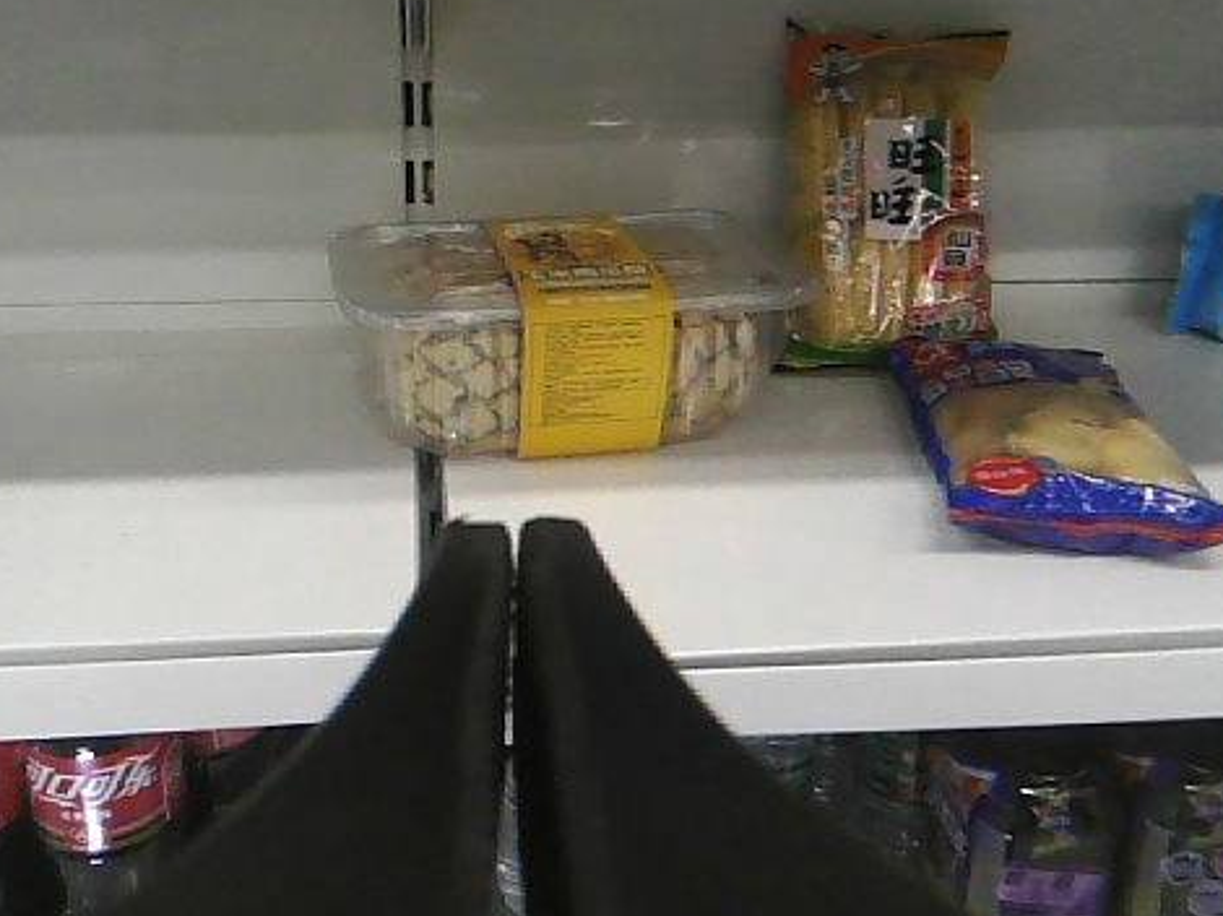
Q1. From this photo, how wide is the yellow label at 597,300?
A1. I'd put it at 0.07 metres.

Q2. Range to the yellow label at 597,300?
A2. Somewhere near 0.60 metres.

